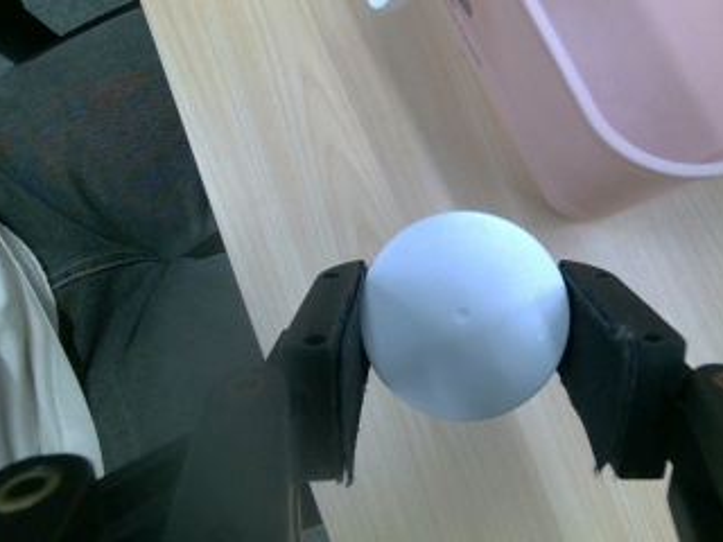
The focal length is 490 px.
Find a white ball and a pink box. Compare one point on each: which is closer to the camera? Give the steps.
White ball: pixel (464, 317), depth ~ 8.8 cm
Pink box: pixel (651, 93), depth ~ 22.3 cm
Comparison: 8.8 < 22.3
Closer: white ball
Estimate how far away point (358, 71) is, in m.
0.247
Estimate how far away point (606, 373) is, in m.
0.078
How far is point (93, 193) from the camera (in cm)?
34.8
